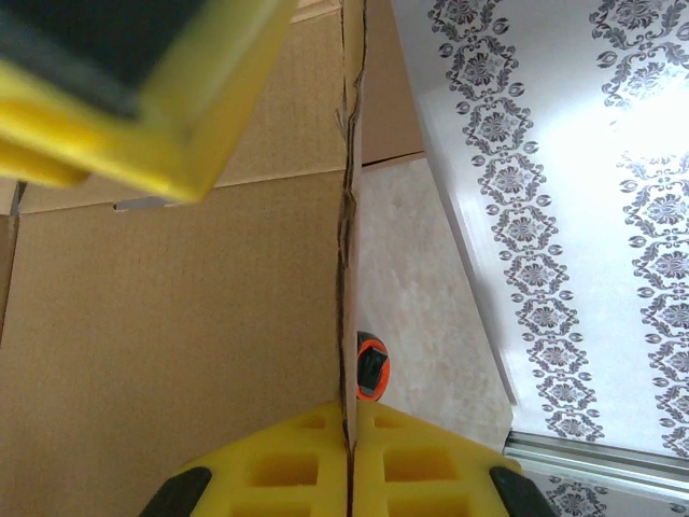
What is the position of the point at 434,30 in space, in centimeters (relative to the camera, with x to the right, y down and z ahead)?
(9.1, -23.5, 42.4)

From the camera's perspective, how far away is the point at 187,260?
14.0 centimetres

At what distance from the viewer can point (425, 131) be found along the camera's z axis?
1.567 ft

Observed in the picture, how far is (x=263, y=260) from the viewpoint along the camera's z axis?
0.429 ft

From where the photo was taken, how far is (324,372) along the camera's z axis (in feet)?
0.39

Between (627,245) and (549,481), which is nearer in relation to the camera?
(627,245)

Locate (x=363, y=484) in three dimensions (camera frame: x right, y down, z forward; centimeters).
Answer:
(0.3, 3.2, 6.0)

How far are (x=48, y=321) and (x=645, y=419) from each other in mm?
617

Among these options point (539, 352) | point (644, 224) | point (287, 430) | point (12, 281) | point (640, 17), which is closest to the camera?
point (287, 430)

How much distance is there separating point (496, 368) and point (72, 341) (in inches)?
20.46

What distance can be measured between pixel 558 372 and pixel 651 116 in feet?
1.06

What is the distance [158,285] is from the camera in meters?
0.14

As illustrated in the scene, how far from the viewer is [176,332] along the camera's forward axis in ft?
0.45

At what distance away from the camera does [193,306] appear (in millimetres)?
136

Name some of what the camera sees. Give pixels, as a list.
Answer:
- blurred yellow-and-black block [130,87]

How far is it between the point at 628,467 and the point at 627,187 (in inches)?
14.38

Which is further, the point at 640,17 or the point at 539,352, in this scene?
the point at 539,352

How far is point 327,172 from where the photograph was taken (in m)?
0.13
